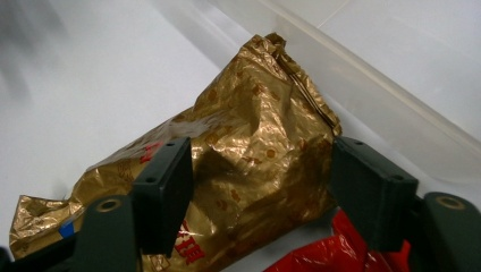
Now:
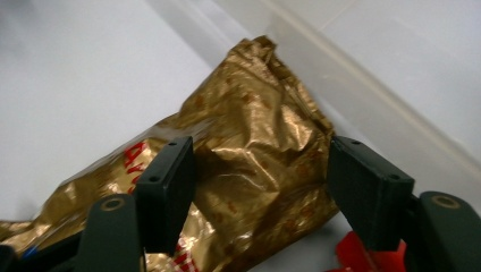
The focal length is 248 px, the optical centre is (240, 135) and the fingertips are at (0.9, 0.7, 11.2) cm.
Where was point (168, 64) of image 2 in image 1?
[180, 67]
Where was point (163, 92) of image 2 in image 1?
[177, 92]
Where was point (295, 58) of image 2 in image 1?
[300, 55]
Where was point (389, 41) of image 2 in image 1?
[387, 35]
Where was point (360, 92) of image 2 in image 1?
[361, 84]
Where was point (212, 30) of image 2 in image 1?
[220, 35]
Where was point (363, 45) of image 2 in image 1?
[361, 40]
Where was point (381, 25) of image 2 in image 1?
[378, 21]
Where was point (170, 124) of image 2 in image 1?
[185, 118]
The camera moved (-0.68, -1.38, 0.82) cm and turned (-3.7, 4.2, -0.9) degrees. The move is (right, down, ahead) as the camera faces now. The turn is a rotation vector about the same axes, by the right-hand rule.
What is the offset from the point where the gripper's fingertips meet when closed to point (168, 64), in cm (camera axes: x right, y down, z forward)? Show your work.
Match in image 1: (180, 67)
Lens distortion: small
Without the rotation = (180, 67) rotated by (3.7, -4.2, 0.9) degrees = (160, 47)
Disparity in y = 47 − 64 = -17 px
Pixels from centre = 47 − 135 = -88 px
Depth = (focal length × move down − pixels from centre × move ahead) / disparity = (248 × (-1.38) − (-88) × 0.82) / (-17) = (-342.24 − (-72.16)) / (-17) = -270.08 / (-17) = 15.9 cm
Right of the camera = (x − centre x) × depth / focal length = (168 − 240) × 15.9 / 248 = -4.6 cm
Down from the camera = (y − centre y) × depth / focal length = (64 − 135) × 15.9 / 248 = -4.6 cm
Offset = (right, down, depth) − fingertips = (-4.6, -4.6, 15.9) − (0.9, 0.7, 11.2) = (-5.5, -5.3, 4.7) cm
Between the fingers? no
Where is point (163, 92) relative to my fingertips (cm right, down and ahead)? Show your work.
Match in image 1: (177, 92)
Lens distortion: small
Without the rotation = (177, 92) rotated by (3.7, -4.2, 0.9) degrees = (157, 73)
Disparity in y = 73 − 92 = -19 px
Pixels from centre = 73 − 135 = -62 px
Depth = (focal length × move down − pixels from centre × move ahead) / disparity = (248 × (-1.38) − (-62) × 0.82) / (-19) = (-342.24 − (-50.84)) / (-19) = -291.4 / (-19) = 15.3 cm
Right of the camera = (x − centre x) × depth / focal length = (163 − 240) × 15.3 / 248 = -4.8 cm
Down from the camera = (y − centre y) × depth / focal length = (92 − 135) × 15.3 / 248 = -2.7 cm
Offset = (right, down, depth) − fingertips = (-4.8, -2.7, 15.3) − (0.9, 0.7, 11.2) = (-5.7, -3.4, 4.1) cm
Between the fingers? no
